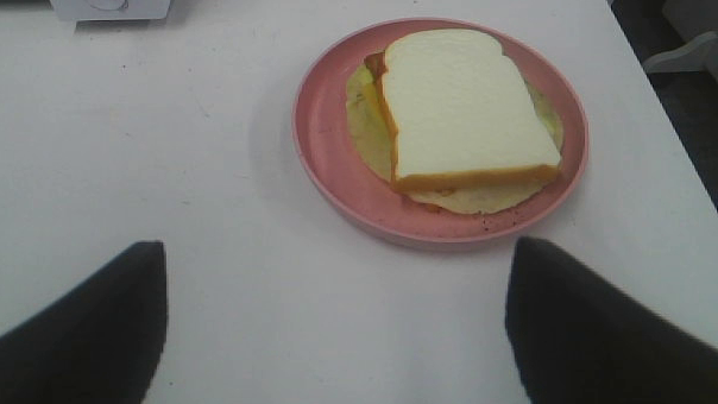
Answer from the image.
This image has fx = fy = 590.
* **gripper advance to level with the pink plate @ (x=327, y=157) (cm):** 29.7
